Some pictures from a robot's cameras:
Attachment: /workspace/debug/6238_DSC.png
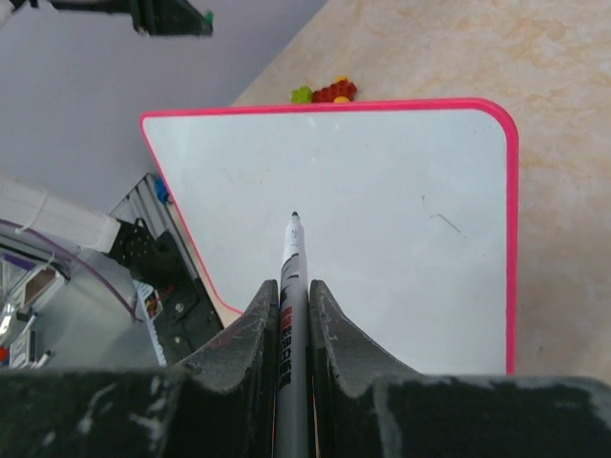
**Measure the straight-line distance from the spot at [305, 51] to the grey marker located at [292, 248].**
about 29.6 in

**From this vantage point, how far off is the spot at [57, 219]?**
about 22.5 in

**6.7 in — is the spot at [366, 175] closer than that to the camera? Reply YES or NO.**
NO

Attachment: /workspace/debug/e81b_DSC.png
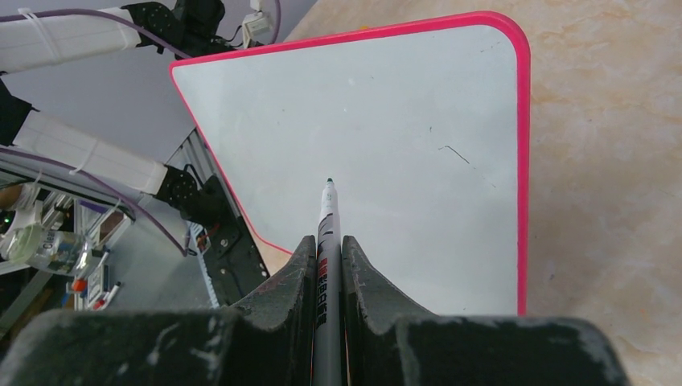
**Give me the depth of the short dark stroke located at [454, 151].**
about 9.3 in

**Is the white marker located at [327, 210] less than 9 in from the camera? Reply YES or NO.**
YES

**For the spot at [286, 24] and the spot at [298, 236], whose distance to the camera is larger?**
the spot at [286, 24]

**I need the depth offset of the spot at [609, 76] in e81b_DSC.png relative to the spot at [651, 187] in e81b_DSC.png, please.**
about 2.2 in

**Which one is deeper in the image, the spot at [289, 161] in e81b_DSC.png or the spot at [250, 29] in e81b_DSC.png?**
the spot at [250, 29] in e81b_DSC.png

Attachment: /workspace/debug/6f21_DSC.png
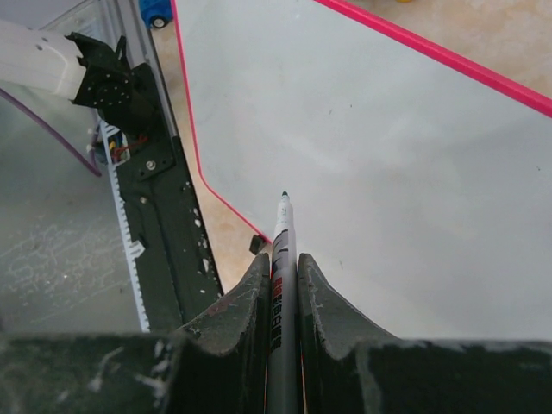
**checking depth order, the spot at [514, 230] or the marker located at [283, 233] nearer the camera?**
the marker located at [283, 233]

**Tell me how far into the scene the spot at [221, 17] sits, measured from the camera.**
about 11.6 in

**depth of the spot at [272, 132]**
about 13.0 in

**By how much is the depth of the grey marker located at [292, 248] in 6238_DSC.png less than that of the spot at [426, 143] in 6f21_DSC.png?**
2.3 in

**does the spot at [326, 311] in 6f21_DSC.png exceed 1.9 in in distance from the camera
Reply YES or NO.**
YES

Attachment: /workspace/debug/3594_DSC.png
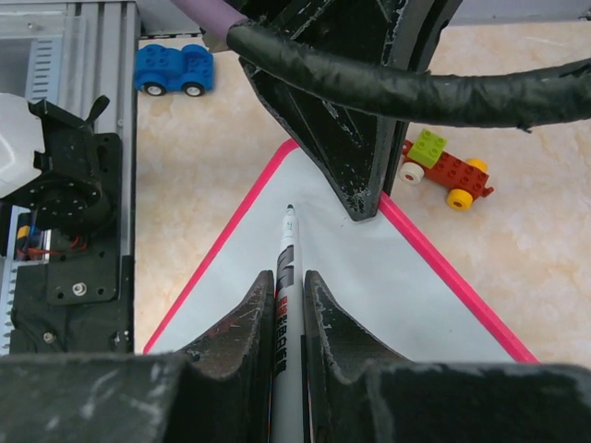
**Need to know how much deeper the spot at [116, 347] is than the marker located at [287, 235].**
about 9.5 in

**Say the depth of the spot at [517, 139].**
about 20.1 in

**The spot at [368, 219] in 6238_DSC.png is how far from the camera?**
about 13.2 in

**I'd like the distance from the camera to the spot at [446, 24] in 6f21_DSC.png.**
about 18.4 in

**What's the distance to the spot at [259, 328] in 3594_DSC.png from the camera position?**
about 3.5 in

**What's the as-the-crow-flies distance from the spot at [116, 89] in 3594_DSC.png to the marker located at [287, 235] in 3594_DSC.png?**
about 17.3 in

